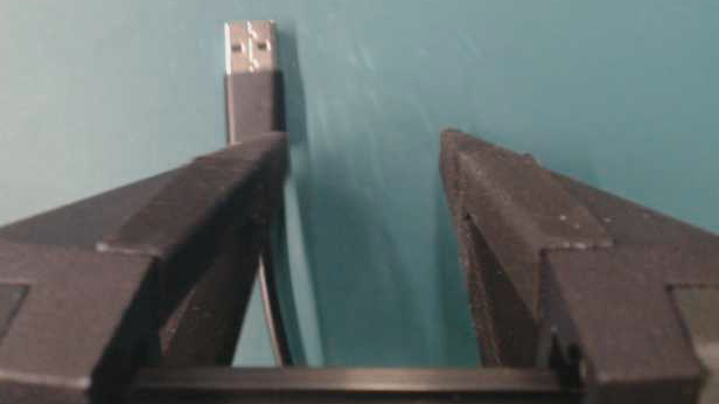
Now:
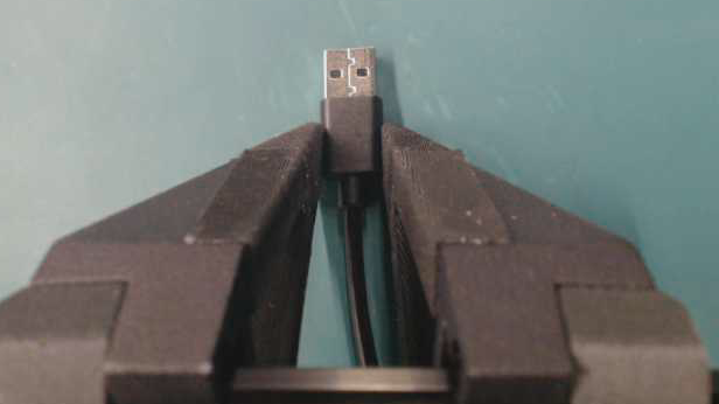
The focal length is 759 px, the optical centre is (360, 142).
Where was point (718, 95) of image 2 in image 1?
[589, 111]
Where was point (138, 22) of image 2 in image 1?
[85, 44]
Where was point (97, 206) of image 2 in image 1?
[43, 209]
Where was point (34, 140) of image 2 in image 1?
out of view
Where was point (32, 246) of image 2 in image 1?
out of view
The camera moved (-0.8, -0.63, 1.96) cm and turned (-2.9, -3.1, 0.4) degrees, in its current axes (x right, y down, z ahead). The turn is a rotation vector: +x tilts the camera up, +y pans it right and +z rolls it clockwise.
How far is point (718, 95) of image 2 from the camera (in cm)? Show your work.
Match in image 1: (589, 111)
Lens distortion: small
Without the rotation = (589, 111) rotated by (2.9, 3.1, -0.4) degrees = (635, 70)
Parallax in x = 635 − 718 = -83 px
Pixels from centre = 635 − 360 = 275 px
Depth = (focal length × move right − pixels from centre × move ahead) ÷ parallax = (759 × (-0.8) − 275 × 1.96) ÷ (-83) = (-607.2 − 539) ÷ (-83) = -1146.2 ÷ (-83) = 13.8 cm
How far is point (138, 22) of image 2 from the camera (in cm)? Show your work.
Match in image 1: (85, 44)
Lens distortion: small
Without the rotation = (85, 44) rotated by (2.9, 3.1, -0.4) degrees = (128, 9)
Parallax in y = 9 − 22 = -13 px
Pixels from centre = 9 − 142 = -133 px
Depth = (focal length × move down − pixels from centre × move ahead) ÷ parallax = (759 × (-0.63) − (-133) × 1.96) ÷ (-13) = (-478.17 − (-260.68)) ÷ (-13) = -217.49 ÷ (-13) = 16.7 cm
